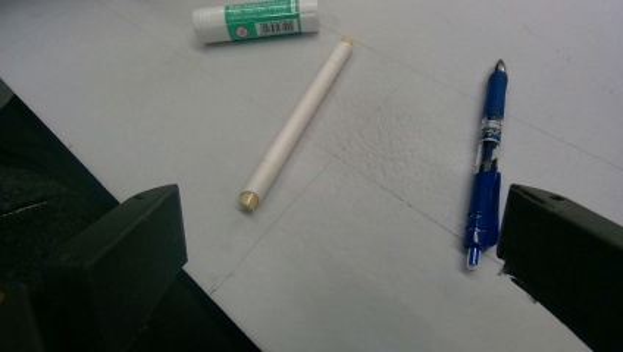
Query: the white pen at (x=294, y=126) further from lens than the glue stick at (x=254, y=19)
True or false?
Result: False
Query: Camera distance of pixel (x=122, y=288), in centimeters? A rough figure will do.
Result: 6 cm from the camera.
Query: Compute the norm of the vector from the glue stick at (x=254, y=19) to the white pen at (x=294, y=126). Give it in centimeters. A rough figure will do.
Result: I get 10 cm.
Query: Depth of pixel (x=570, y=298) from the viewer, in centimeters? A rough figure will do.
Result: About 7 cm.
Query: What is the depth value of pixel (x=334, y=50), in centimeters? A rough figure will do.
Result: I'd estimate 23 cm.
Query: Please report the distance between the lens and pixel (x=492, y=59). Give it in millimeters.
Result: It's roughly 230 mm from the lens.
